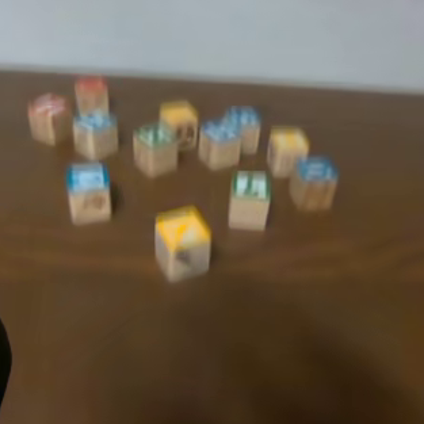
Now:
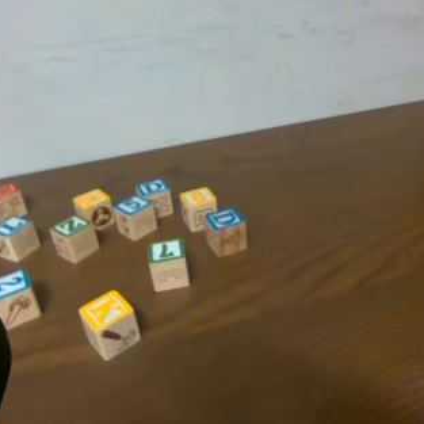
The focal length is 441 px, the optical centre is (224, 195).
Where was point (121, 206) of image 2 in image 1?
[208, 132]
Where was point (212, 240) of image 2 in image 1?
[295, 190]
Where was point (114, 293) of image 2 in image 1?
[196, 216]
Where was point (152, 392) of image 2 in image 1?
[214, 325]
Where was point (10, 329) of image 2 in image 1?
[79, 226]
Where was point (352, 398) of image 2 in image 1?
[423, 393]
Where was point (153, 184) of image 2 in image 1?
[244, 118]
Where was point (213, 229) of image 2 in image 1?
[300, 180]
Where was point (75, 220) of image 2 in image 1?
[160, 134]
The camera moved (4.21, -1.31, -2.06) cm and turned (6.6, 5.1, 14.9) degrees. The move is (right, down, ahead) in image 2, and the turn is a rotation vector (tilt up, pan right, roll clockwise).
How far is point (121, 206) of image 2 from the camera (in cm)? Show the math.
In image 1: (208, 132)
Lens distortion: small
Without the rotation = (208, 132) rotated by (-6.6, -5.1, -14.9) degrees = (160, 194)
Shift in x = 160 - 121 = 39 px
Pixels from centre = 160 - 224 = -64 px
Depth = (focal length * move right - pixels from centre * move ahead) / shift = (441 * 4.21 - (-64) * (-2.06)) / 39 = (1856.61 - 131.84) / 39 = 1724.77 / 39 = 44.2 cm
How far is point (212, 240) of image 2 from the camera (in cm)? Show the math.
In image 1: (295, 190)
Lens distortion: small
Without the rotation = (295, 190) rotated by (-6.6, -5.1, -14.9) degrees = (259, 227)
Shift in x = 259 - 212 = 47 px
Pixels from centre = 259 - 224 = 35 px
Depth = (focal length * move right - pixels from centre * move ahead) / shift = (441 * 4.21 - 35 * (-2.06)) / 47 = (1856.61 - (-72.1)) / 47 = 1928.71 / 47 = 41.0 cm
